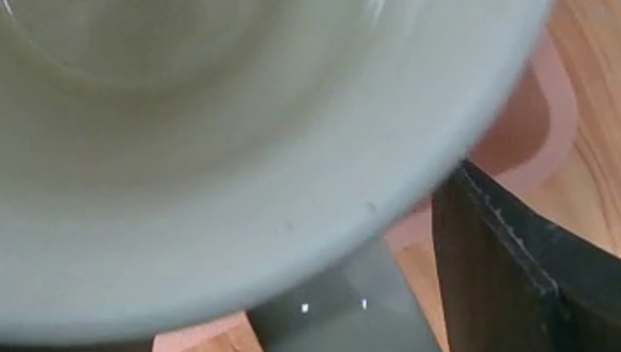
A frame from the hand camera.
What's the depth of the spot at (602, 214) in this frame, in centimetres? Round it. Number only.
24
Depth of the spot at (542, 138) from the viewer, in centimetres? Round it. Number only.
20
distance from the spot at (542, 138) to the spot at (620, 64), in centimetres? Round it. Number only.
5
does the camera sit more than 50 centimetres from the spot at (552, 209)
nope
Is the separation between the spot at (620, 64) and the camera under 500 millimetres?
yep
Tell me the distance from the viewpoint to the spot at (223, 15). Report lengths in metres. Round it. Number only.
0.20
